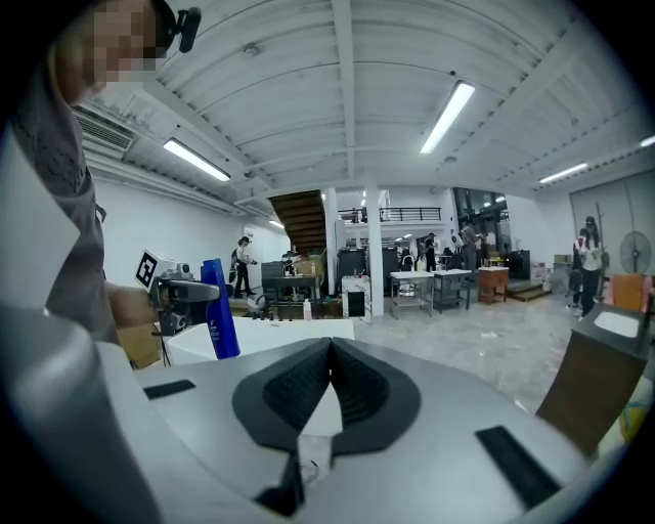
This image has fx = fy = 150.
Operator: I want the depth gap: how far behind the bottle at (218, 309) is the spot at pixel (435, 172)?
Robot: Roughly 7.9 ft farther from the camera.
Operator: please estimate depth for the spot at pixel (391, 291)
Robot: 9.8 ft or so.
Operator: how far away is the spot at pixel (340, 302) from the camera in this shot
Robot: I'd estimate 9.9 ft.
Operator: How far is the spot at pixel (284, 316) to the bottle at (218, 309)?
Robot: I'd say 10.4 ft.
